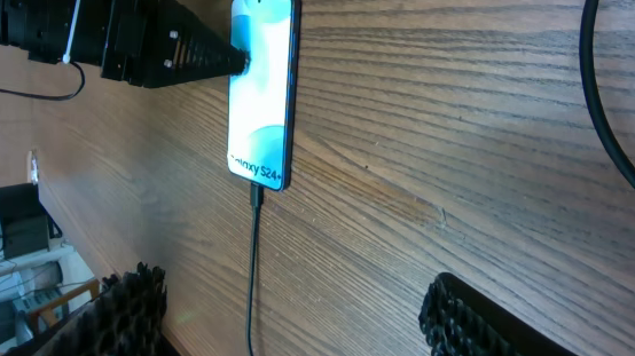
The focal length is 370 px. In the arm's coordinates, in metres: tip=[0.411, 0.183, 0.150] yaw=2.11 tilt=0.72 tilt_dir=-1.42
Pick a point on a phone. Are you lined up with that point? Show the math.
Phone: at (266, 13)
Spot straight below the gripper: (477, 177)
Error right in the picture ≈ -0.164 m
Error up in the picture ≈ 0.109 m
Picture right, in the arm's axes = (cos(yaw), sin(yaw)) = (cos(2.11), sin(2.11)) = (-0.513, 0.858)
Picture up, in the arm's axes = (-sin(yaw), cos(yaw)) = (-0.858, -0.513)
Move = error right × picture right + error up × picture up = -0.164 × (-0.513, 0.858) + 0.109 × (-0.858, -0.513) = (-0.009, -0.197) m
Goal = tip + move = (0.411, 0.183) + (-0.009, -0.197) = (0.402, -0.014) m
Distance to move = √((-0.009)² + (-0.197)²) = 0.197 m
Lined up (within 0.02 m)? 0.197 ≥ 0.02, so no
